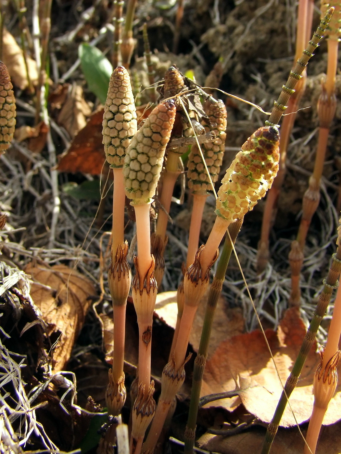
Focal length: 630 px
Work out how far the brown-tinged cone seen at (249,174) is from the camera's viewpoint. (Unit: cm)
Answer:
I'd estimate 18.1 centimeters.
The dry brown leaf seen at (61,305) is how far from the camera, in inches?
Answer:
Somewhere near 10.3 inches.
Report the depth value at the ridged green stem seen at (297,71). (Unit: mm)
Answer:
196 millimeters.
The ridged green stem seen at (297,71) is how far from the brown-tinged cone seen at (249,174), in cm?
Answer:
Just about 4.0 centimeters.
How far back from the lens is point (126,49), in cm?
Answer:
29.6 centimeters, roughly.
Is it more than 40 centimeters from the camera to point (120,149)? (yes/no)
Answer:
no
